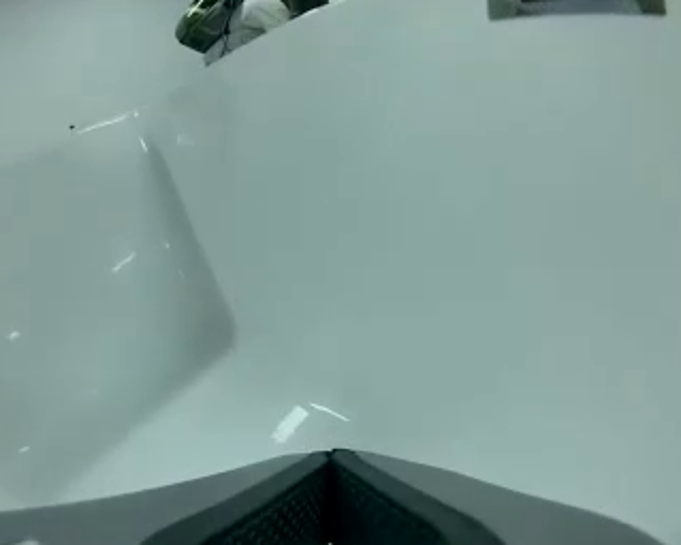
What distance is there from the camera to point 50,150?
45.9cm

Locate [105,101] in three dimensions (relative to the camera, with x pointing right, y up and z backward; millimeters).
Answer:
(-2094, 1572, -2301)

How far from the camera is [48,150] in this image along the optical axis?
1.498 feet

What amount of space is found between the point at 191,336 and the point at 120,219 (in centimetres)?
26.8

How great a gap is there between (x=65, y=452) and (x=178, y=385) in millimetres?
255

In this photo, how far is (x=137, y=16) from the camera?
7.354ft

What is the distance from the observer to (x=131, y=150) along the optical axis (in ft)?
1.737

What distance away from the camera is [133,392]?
0.510 m

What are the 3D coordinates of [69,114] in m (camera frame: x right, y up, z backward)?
(-2.325, 1.405, -2.102)

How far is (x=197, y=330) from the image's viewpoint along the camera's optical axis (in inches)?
22.01

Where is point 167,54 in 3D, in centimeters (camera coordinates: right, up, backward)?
(-166.5, 215.9, -256.9)

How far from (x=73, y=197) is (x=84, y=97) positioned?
2782 millimetres

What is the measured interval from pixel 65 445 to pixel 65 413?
60 millimetres

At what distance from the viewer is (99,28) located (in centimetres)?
204.3

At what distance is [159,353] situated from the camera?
542 millimetres

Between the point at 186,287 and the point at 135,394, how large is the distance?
0.743ft

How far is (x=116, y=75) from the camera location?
2.298 metres
